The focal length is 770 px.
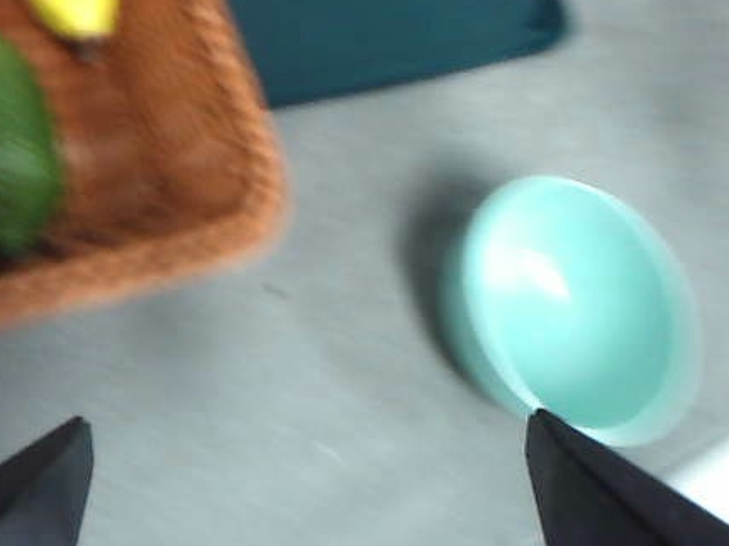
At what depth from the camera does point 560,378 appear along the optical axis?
1.294ft

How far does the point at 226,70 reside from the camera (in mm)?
302

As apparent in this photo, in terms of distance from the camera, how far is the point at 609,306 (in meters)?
0.407

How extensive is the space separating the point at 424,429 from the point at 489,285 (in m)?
0.084

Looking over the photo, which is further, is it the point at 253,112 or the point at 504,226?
the point at 504,226

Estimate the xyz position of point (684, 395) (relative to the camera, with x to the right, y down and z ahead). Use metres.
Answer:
(0.174, 0.067, 0.438)

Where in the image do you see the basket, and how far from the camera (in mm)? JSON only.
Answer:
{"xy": [146, 241], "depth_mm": 281}

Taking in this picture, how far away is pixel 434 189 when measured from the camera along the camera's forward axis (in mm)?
405

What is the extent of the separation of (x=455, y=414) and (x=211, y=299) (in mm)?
129

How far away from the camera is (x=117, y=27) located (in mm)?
333

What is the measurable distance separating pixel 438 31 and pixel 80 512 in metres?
0.376

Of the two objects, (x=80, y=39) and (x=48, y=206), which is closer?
(x=48, y=206)

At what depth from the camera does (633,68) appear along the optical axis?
50.0 centimetres

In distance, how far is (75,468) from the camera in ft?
0.373

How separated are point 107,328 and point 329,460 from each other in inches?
4.40

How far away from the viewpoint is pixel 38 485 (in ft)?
0.325

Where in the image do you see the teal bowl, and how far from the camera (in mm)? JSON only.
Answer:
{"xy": [572, 311], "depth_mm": 417}

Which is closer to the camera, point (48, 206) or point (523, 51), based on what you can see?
point (48, 206)

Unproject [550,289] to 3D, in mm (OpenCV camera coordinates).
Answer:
(99, 8, 419)
